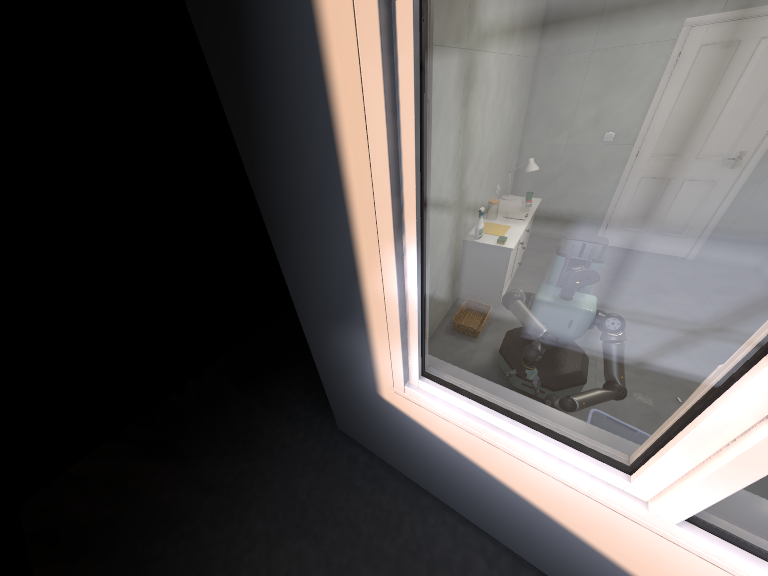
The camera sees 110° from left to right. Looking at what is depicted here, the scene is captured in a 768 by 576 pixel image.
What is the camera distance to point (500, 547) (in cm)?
128.0

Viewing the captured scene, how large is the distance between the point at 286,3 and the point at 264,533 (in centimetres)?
204.8

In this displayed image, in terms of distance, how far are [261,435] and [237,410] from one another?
1.024 ft

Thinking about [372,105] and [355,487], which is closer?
[372,105]

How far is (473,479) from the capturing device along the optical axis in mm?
1097

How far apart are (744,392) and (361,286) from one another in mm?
784

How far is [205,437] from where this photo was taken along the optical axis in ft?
6.005

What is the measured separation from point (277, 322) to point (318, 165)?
7.682 feet

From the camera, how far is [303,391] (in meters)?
2.055

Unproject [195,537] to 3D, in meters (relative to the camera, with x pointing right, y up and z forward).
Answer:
(-0.978, -1.294, 1.405)

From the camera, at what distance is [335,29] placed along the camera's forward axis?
1.570ft

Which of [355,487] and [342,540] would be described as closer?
[342,540]

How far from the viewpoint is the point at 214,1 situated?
0.586m

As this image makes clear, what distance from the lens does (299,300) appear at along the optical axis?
3.663ft

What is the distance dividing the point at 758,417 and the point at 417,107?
2.577 ft

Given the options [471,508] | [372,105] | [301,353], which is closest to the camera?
[372,105]

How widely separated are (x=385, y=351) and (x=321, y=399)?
1.280 m

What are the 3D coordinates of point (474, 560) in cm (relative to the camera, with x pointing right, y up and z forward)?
(41.8, -126.0, 125.3)

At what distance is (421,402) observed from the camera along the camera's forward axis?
100.6cm

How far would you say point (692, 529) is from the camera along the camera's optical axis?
0.637 m

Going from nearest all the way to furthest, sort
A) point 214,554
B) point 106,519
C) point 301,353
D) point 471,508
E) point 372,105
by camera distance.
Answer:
point 372,105, point 471,508, point 214,554, point 106,519, point 301,353

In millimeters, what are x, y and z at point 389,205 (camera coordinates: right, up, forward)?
(12, 187, 614)

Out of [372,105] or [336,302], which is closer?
[372,105]
